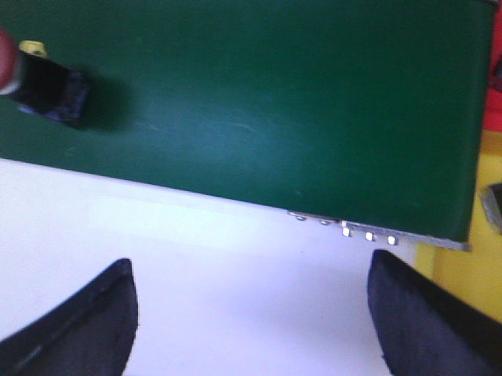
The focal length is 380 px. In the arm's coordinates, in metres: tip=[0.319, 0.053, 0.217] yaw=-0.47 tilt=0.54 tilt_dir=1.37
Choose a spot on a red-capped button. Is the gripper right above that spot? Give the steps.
Red-capped button: pixel (8, 45)
Going straight down, the gripper lands at: (293, 254)
Offset right in the image ≈ -0.150 m
Offset up in the image ≈ 0.129 m
Image right, in the arm's axes = (cos(yaw), sin(yaw)) = (cos(-0.47), sin(-0.47)) = (0.892, -0.453)
Image up, in the arm's axes = (-sin(yaw), cos(yaw)) = (0.453, 0.892)
Move = offset right * image right + offset up * image up = -0.150 * (0.892, -0.453) + 0.129 * (0.453, 0.892) = (-0.075, 0.183) m
Target = tip + move = (0.319, 0.053) + (-0.075, 0.183) = (0.244, 0.236) m
Distance to move = sqrt((-0.075)^2 + 0.183^2) = 0.198 m
Lined up (within 0.02 m)? 0.198 >= 0.02, so no
